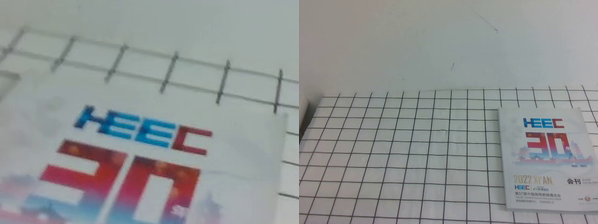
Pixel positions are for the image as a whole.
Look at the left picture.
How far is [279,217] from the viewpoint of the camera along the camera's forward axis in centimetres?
44.7

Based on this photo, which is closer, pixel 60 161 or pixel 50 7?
pixel 60 161

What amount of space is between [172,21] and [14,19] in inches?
5.96

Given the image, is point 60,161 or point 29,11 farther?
point 29,11

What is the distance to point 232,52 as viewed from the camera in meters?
0.621

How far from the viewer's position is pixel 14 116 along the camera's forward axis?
49.3 cm

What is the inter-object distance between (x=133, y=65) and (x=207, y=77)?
0.067 meters

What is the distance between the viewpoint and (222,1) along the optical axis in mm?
595

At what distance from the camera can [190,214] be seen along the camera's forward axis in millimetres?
421

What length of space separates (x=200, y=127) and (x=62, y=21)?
0.647ft

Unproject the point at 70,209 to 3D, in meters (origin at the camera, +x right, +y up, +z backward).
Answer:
(-0.048, -0.060, -0.412)

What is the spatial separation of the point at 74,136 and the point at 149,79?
126 mm

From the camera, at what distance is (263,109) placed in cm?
56.2

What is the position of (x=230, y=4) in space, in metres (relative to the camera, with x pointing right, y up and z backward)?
(0.072, 0.096, -0.595)

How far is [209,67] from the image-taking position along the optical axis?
611 mm

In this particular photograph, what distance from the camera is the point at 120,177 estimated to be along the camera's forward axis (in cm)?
44.4

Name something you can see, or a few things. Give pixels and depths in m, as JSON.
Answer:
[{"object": "book", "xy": [80, 223], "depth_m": 0.403}]
